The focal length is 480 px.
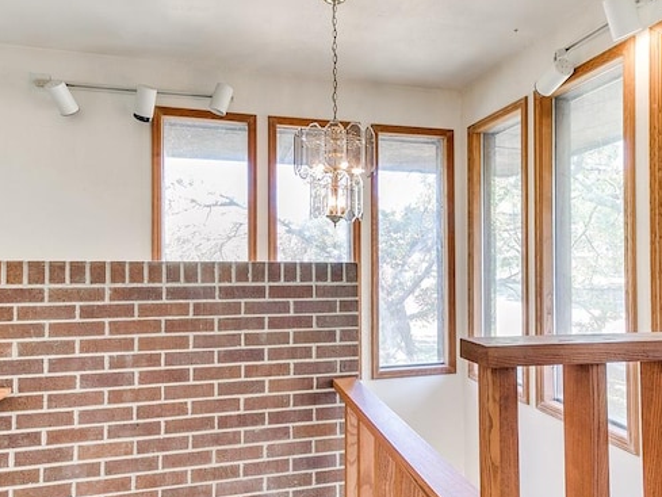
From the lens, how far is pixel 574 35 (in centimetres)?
264

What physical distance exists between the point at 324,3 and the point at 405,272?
2.04 meters

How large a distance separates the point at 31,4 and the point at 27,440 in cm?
216

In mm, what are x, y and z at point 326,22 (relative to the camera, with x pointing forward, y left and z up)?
(2676, 24, 1280)

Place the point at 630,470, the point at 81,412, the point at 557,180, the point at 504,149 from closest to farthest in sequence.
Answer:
the point at 81,412, the point at 630,470, the point at 557,180, the point at 504,149

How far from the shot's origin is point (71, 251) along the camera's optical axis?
10.1ft

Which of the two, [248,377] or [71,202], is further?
[71,202]

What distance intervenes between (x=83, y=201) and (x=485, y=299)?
2903 millimetres

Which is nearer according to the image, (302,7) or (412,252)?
(302,7)

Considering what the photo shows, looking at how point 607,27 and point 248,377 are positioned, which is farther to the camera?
point 607,27

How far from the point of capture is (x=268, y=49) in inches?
119

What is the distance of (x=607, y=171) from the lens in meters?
2.51

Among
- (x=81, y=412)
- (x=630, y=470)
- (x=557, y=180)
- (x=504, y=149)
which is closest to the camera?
(x=81, y=412)

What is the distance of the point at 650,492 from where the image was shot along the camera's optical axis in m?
0.85

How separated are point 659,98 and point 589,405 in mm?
1899

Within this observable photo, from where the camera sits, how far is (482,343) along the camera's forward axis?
0.74m

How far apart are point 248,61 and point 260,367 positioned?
2.16m

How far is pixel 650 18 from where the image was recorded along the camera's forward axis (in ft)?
7.03

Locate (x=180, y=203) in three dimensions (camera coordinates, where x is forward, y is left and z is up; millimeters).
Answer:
(3304, 1044, 311)

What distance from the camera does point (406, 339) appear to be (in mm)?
3749

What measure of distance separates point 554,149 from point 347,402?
204 centimetres

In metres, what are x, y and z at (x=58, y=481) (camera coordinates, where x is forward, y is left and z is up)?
(1.81, 1.02, -0.87)

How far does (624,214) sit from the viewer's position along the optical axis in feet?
7.65
